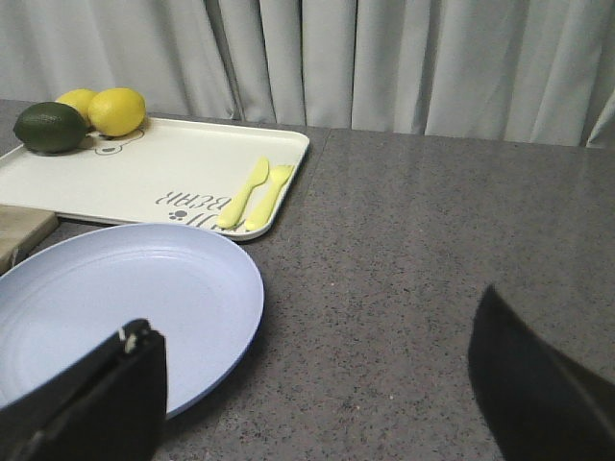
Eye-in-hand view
distance, fingertips to the plate at 176,276 (inches) = 13.5
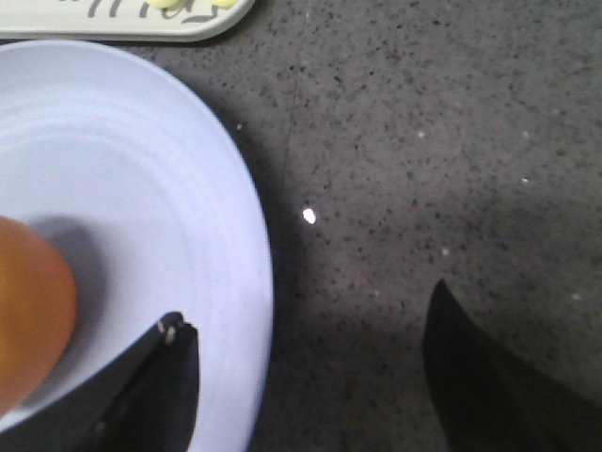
distance, fingertips to the plate at 119,165 (inches) = 5.2
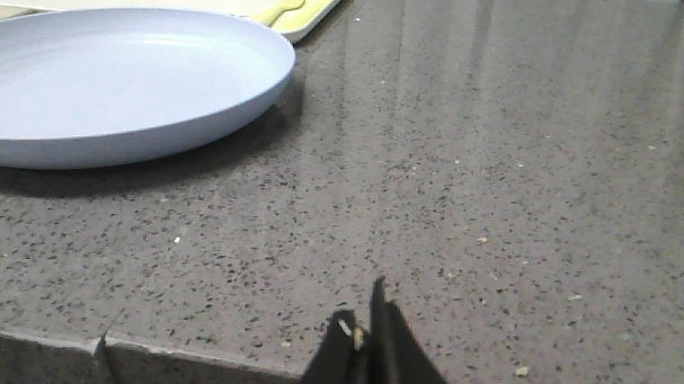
distance, fingertips to the plate at 106,87 (inches) = 12.5
